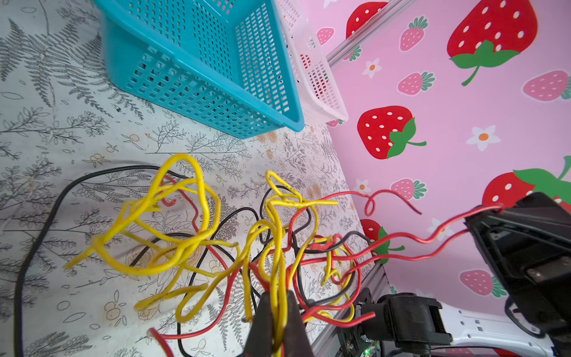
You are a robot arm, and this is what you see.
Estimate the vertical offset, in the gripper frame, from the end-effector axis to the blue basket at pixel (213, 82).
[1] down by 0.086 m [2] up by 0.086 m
2
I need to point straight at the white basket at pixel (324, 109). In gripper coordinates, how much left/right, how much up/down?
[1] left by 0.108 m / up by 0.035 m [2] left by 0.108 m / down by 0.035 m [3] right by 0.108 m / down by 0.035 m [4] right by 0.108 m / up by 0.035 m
4
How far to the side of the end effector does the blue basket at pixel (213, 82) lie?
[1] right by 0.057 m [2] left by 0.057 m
2
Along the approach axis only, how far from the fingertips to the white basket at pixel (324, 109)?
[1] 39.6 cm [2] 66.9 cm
1
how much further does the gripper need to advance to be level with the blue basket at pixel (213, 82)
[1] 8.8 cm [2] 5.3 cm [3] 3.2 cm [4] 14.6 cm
4
